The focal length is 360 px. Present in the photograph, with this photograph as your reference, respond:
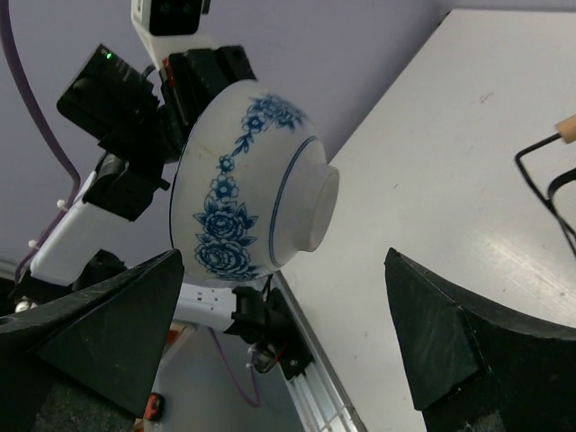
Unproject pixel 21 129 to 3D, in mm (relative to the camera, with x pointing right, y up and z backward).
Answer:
(-513, 160, -656)

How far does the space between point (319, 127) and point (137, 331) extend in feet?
2.65

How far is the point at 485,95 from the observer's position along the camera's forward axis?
24.55 inches

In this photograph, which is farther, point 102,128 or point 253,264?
point 102,128

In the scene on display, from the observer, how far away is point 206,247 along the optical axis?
0.545ft

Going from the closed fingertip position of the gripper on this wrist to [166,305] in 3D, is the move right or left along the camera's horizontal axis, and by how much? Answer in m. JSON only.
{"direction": "left", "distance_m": 0.043}

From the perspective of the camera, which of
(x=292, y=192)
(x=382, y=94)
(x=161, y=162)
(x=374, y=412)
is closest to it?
(x=292, y=192)

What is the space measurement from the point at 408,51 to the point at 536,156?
46.8 cm

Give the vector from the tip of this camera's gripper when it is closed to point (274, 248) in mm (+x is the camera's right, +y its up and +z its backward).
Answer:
(-4, 2, -24)

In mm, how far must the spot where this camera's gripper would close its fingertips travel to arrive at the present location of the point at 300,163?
48

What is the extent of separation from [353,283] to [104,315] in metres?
0.60

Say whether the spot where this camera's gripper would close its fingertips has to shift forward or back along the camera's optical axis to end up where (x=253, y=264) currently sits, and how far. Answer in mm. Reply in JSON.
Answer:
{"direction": "forward", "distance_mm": 26}

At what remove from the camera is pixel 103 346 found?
0.296 ft

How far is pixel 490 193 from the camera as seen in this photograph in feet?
1.77

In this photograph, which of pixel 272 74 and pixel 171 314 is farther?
pixel 272 74

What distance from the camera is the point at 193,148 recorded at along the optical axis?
154mm

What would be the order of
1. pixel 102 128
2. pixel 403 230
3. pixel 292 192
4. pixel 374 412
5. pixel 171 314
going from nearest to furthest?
pixel 171 314 < pixel 292 192 < pixel 102 128 < pixel 374 412 < pixel 403 230

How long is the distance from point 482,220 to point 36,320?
22.27 inches

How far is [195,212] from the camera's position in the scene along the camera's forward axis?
0.16 metres

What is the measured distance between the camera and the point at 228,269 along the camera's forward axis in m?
0.18

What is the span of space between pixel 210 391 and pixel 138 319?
0.83m

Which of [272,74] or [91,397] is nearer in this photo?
[91,397]

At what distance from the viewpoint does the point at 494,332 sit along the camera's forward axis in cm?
6.7

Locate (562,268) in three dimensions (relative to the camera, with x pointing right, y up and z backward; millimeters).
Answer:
(329, -67, -430)

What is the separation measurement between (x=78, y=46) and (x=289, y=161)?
650 millimetres

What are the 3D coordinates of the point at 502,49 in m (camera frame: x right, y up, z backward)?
(0.380, 0.301, -0.640)

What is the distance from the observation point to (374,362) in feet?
1.83
